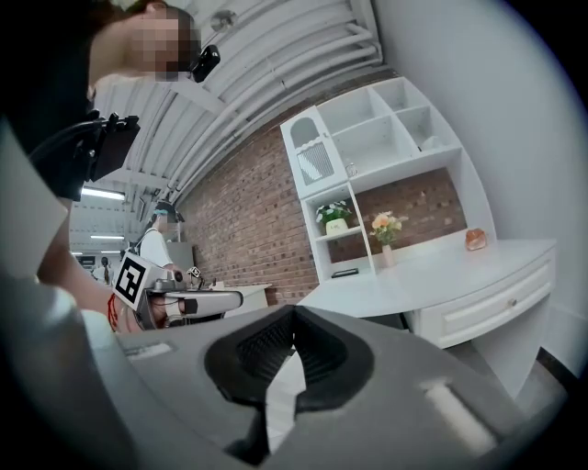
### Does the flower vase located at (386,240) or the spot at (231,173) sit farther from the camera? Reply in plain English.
The spot at (231,173) is farther.

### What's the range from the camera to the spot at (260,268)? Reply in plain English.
It's about 4.5 feet away.

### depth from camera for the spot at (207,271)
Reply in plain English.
6.1 feet.

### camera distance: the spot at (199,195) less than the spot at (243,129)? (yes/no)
No.

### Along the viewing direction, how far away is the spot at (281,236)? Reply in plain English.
The spot at (281,236) sits about 4.1 feet away.

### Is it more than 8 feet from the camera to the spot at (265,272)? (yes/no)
No.

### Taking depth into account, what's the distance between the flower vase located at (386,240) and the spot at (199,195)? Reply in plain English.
About 8.6 feet.

